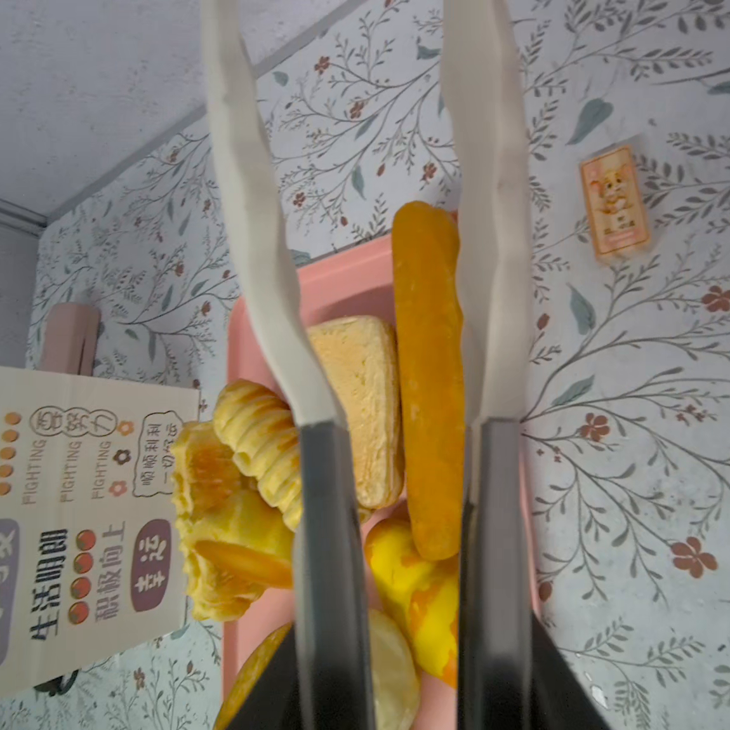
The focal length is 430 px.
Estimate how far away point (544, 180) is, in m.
0.284
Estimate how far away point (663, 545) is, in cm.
22.4
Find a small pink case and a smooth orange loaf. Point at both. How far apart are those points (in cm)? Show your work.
Small pink case: pixel (348, 281), depth ≈ 35.1 cm
Smooth orange loaf: pixel (428, 318), depth ≈ 24.6 cm
Gap across the image ≈ 7.6 cm
Depth gap = 35.1 - 24.6 = 10.5 cm
Total distance = sqrt(gap across the image^2 + depth gap^2) = sqrt(7.6^2 + 10.5^2) = 13.0 cm
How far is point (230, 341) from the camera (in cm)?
40.2
